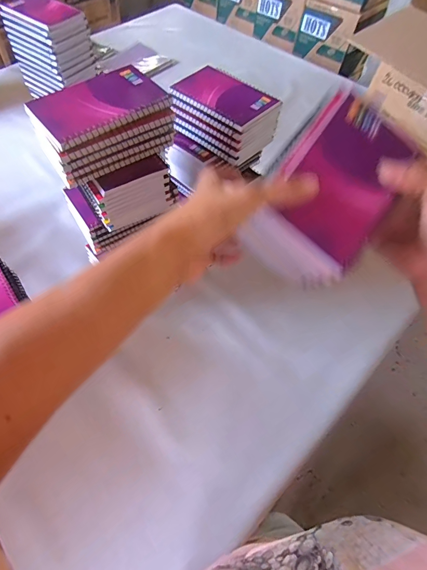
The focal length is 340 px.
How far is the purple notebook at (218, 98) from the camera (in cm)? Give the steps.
Endpoints: (170, 87), (280, 103)
Actual size ≈ 14.9 cm
Size in pixels = √((280 - 170)² + (103 - 87)²) = 111 px
Depth = focal length · actual size / size in pixels = 340 · 14.9 / 111 = 45.6 cm
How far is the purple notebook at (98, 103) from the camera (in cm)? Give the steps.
Endpoints: (38, 127), (155, 83)
Actual size ≈ 12.7 cm
Size in pixels = √((155 - 38)² + (127 - 83)²) = 125 px
Depth = focal length · actual size / size in pixels = 340 · 12.7 / 125 = 34.5 cm
